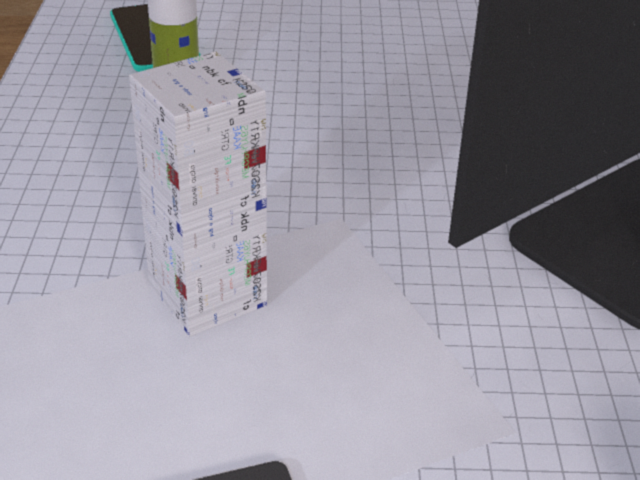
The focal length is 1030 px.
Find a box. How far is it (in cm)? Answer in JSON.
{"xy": [202, 188], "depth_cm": 72.6}
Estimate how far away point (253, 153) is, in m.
0.736
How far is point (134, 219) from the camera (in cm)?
92.1
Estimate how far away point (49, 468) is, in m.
0.693
